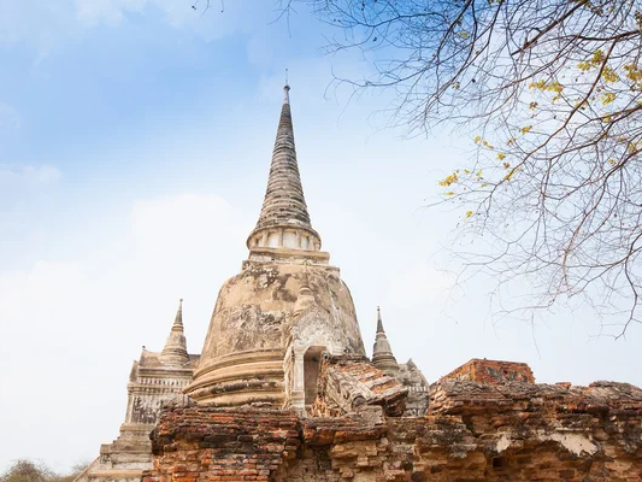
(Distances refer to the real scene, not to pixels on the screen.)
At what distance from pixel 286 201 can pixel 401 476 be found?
17.1 meters

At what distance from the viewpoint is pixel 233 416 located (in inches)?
243

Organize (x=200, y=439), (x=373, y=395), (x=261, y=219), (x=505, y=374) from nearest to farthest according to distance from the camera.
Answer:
(x=200, y=439)
(x=373, y=395)
(x=505, y=374)
(x=261, y=219)

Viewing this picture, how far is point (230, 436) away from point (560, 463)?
3.92 m

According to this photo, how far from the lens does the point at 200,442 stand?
5.90m

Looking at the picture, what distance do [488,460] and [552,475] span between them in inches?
33.9

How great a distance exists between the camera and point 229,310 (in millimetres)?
17688

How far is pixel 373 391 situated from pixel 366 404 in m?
0.51

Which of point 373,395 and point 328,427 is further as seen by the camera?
point 373,395

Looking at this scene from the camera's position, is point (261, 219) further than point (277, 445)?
Yes

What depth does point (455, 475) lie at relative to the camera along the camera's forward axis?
657cm

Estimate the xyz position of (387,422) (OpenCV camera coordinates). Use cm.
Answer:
(73, 201, 652)

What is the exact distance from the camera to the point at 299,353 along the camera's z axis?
1420 centimetres

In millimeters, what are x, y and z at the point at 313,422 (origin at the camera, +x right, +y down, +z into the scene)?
(-77, 1927, 6273)

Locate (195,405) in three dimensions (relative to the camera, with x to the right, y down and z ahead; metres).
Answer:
(-1.36, 1.78, 6.41)

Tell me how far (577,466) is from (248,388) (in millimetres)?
9661

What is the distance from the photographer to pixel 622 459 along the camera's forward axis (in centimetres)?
715

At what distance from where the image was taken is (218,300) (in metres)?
18.8

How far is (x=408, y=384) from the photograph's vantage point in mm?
17931

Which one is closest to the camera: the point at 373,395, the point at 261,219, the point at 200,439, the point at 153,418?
the point at 200,439

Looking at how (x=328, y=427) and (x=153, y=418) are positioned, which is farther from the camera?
(x=153, y=418)

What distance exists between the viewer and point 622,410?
7292 millimetres

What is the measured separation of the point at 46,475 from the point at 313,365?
109 ft
